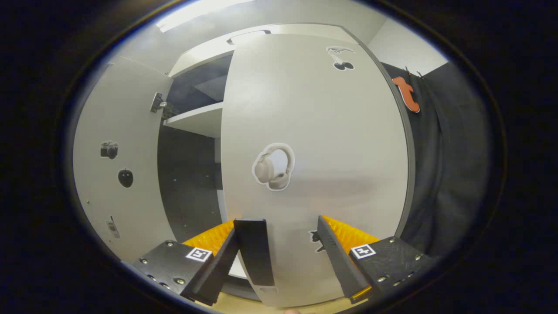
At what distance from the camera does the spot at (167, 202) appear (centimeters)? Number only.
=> 25.1
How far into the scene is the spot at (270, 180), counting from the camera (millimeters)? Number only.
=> 147
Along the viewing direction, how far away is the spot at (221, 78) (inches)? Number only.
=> 12.6
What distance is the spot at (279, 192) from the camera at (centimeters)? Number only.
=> 14.6
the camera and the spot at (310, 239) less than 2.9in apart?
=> No.
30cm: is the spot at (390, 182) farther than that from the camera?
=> No.
